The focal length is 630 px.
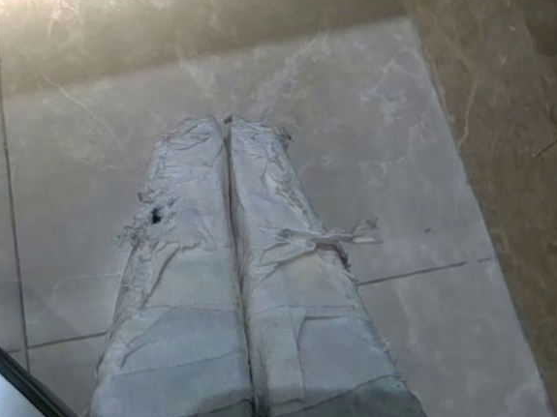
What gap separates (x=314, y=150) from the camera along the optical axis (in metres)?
0.827

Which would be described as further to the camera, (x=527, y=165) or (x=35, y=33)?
(x=35, y=33)

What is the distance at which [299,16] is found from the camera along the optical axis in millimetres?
883

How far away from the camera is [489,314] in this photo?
78.6 centimetres

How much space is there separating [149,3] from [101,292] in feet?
1.366

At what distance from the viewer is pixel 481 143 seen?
2.562ft

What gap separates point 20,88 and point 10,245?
8.76 inches

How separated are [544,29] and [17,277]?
0.634m

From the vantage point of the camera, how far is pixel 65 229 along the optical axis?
0.768 m

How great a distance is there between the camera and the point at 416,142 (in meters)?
0.842

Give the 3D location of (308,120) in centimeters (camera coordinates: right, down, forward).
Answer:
(3.6, -11.6, 83.9)

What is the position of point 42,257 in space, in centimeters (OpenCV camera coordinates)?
(-29.8, 6.4, 75.6)

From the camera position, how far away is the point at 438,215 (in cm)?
81.5

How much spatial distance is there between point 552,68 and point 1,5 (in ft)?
2.327

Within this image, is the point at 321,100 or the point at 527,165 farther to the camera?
the point at 321,100

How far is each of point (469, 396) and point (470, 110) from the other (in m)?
0.329

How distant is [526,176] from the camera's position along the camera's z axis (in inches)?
27.84

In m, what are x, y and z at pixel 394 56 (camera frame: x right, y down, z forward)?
(0.153, -0.206, 0.877)

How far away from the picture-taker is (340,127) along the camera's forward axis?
0.840 metres

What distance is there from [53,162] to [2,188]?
0.075 metres
